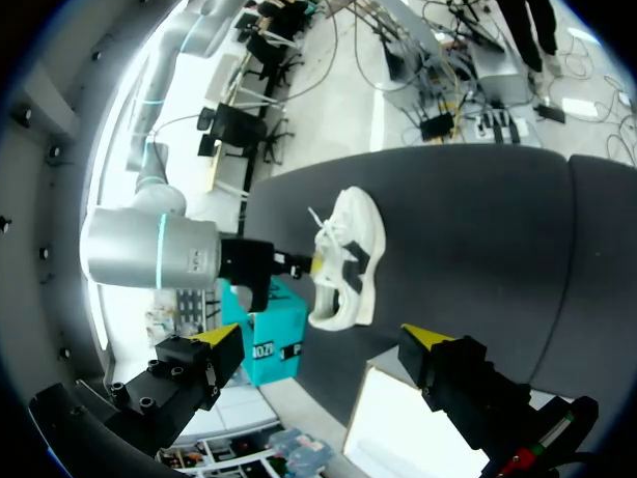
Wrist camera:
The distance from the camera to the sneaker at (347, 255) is 38.8cm.
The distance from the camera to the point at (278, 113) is 277.6cm.
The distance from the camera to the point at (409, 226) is 37.3cm.
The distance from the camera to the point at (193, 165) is 268.4cm.
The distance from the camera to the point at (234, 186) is 317.1cm.
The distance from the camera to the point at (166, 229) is 21.0cm.
